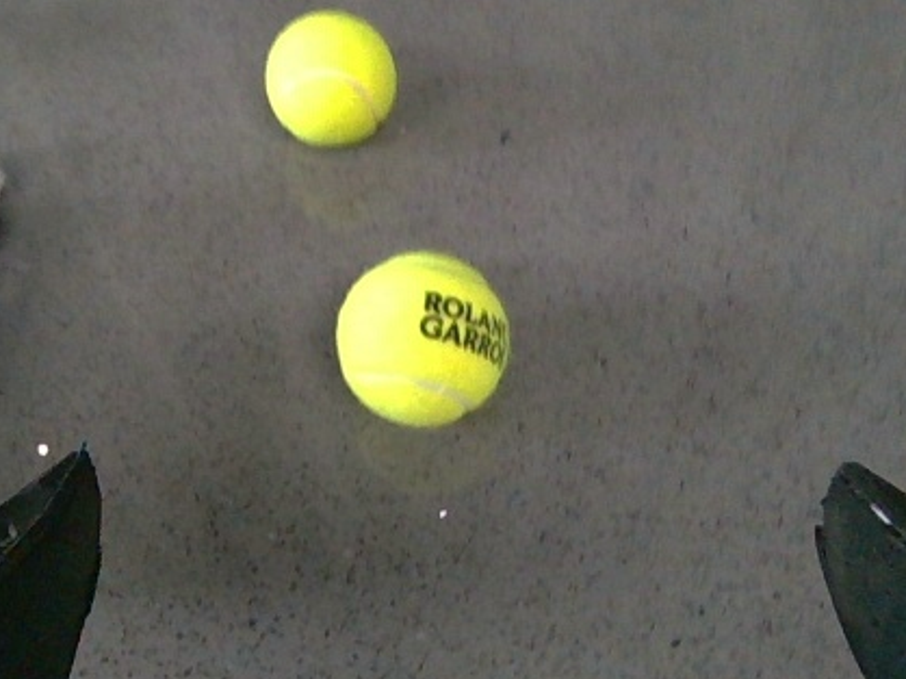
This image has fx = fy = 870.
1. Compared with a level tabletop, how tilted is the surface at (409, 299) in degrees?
About 8°.
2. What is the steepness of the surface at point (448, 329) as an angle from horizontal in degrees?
About 28°.
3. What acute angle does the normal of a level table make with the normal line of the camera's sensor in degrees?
About 35°.
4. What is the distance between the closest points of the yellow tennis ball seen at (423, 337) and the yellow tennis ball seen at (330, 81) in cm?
About 12.0 centimeters.
